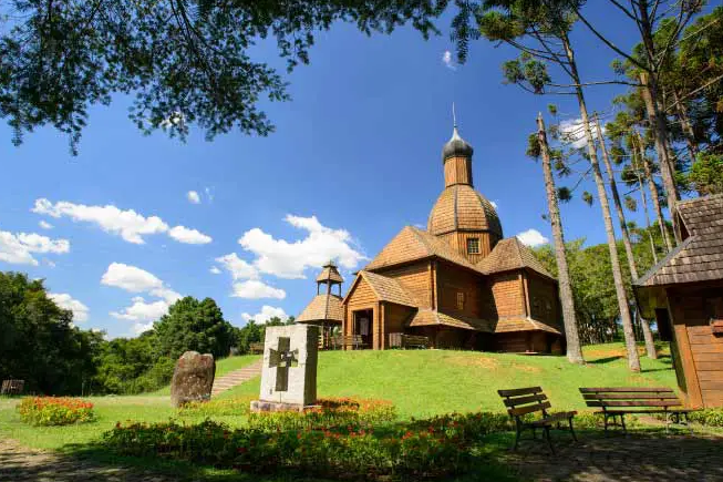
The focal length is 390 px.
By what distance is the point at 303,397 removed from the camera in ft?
40.9

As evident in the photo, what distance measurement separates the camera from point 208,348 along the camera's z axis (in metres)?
49.4

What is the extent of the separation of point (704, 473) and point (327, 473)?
17.1ft

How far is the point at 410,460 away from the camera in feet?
19.1

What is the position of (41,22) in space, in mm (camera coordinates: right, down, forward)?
(-4056, -2764, 4996)

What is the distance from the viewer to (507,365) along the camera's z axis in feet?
60.7

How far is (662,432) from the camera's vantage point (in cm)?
852

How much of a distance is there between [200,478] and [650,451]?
24.0 feet

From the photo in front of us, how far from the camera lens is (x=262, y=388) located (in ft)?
44.6

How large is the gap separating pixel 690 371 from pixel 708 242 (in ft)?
12.0

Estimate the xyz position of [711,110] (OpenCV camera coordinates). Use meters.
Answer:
(23.14, -8.63, 25.78)

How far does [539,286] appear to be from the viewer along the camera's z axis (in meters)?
30.9

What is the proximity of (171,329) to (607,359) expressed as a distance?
4709 cm

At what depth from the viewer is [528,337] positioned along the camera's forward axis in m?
27.6

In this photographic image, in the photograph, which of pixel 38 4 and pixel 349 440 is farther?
pixel 349 440

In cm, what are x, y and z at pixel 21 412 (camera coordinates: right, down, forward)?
(-950, 480, 1112)

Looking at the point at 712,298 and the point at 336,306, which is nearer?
the point at 712,298

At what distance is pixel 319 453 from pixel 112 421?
8040 mm

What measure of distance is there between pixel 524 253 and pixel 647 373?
13236 millimetres

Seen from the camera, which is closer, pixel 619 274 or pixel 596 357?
pixel 619 274

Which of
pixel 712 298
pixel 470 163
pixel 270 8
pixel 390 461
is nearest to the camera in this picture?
pixel 270 8

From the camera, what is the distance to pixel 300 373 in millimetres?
12853

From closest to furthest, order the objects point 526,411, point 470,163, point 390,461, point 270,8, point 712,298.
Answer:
point 270,8 → point 390,461 → point 526,411 → point 712,298 → point 470,163
